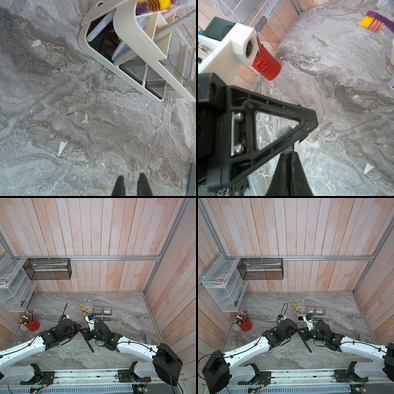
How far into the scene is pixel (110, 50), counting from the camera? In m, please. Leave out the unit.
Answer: 0.266
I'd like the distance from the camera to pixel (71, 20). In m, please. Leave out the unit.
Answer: 0.247
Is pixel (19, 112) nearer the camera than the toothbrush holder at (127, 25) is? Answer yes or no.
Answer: No.
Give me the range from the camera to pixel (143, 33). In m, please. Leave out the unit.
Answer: 0.168
